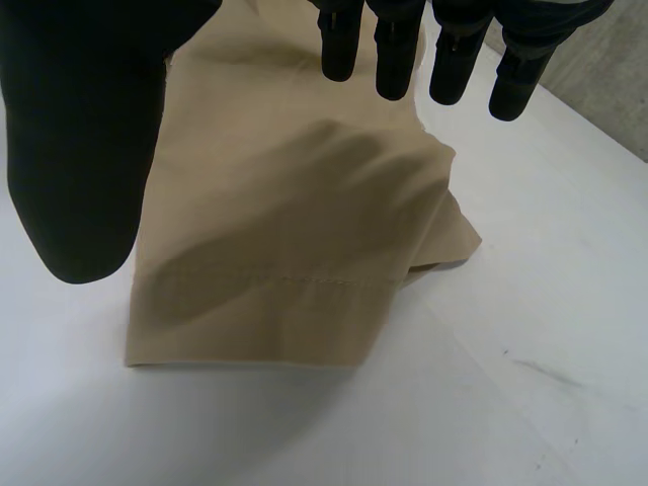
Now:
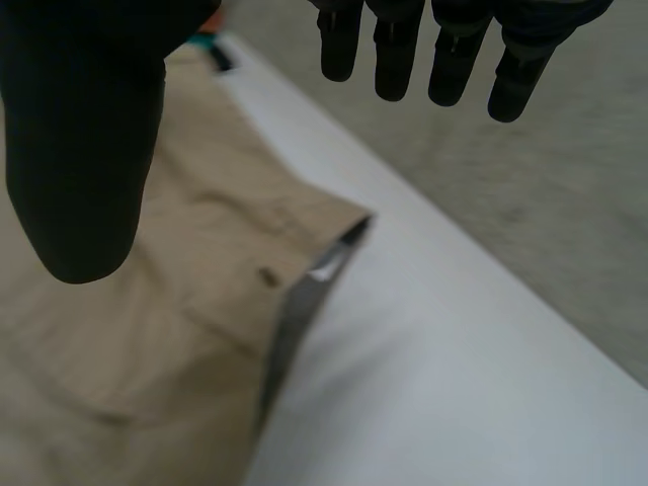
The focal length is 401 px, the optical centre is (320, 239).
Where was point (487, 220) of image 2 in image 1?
out of view
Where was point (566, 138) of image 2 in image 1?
out of view
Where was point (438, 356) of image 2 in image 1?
out of view
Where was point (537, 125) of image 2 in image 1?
out of view
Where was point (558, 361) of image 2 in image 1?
out of view
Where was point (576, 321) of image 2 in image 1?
out of view
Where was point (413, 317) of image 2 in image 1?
[641, 268]
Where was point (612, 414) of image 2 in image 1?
out of view
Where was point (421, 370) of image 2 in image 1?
out of view
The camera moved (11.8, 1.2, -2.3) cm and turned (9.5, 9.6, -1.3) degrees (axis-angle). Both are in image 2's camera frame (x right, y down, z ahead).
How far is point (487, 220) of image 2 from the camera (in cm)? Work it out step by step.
Match in image 1: out of view, so can't triangulate
Depth ≈ 63.5 cm
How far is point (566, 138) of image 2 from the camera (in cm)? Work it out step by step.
Match in image 1: out of view, so can't triangulate
Depth ≈ 54.8 cm
